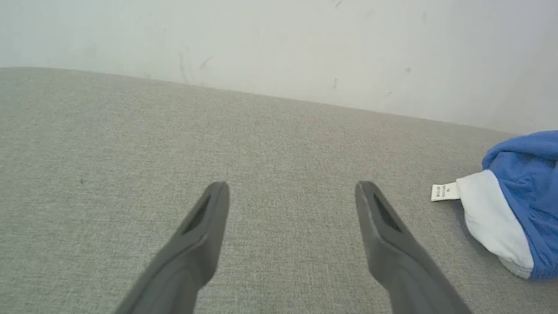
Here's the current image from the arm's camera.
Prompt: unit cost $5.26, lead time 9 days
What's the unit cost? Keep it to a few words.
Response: $5.26 per unit

Prompt: depth of pixel (315, 236)
Response: approximately 224 millimetres

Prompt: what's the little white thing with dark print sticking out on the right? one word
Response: Label

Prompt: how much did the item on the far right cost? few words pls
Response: Can't tell from the photo.

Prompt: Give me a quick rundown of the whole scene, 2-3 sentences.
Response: Two dark gripper fingers reach in from the bottom over a mostly empty, grey-beige woven surface. A blue and white fabric item with a small printed tag sits at the right edge. A plain whitish wall runs along the top.

Prompt: Which sits further from the lens, the tag at (445, 191) or pixel (118, 100)?
Response: pixel (118, 100)

